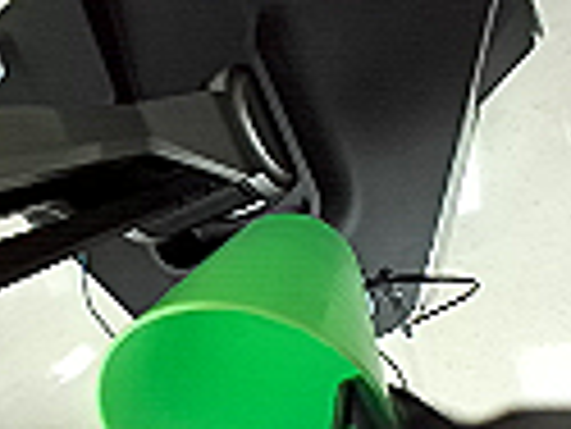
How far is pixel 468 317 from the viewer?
2.315ft

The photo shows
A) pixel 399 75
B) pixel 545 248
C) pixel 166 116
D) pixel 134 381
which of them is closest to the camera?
pixel 134 381

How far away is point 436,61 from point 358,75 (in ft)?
0.221

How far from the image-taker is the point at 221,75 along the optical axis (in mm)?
352

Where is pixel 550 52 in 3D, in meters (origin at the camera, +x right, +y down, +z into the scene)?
(0.374, -0.230, 0.564)

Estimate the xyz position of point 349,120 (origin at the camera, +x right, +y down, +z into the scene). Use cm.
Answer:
(5.9, -8.7, 37.8)

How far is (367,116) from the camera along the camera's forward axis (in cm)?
37.2

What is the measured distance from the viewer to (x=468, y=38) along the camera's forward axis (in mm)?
336

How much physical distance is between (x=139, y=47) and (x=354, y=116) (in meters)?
0.298

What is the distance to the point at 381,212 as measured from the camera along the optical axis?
38.0 cm

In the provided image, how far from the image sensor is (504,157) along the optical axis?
2.031 ft

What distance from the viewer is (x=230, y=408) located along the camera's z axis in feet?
0.525

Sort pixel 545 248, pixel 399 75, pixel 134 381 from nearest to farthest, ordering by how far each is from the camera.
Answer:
1. pixel 134 381
2. pixel 399 75
3. pixel 545 248

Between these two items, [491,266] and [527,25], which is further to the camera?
[491,266]

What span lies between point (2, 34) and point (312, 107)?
0.441 m

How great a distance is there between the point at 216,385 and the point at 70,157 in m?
0.131

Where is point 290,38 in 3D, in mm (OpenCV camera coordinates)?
(5, -166, 387)

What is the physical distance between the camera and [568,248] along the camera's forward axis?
62.3 cm

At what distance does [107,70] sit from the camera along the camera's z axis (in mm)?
490

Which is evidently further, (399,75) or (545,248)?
(545,248)

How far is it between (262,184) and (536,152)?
47.4cm

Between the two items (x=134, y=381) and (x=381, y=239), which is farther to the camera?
(x=381, y=239)

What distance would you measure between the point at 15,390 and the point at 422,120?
138.7 cm
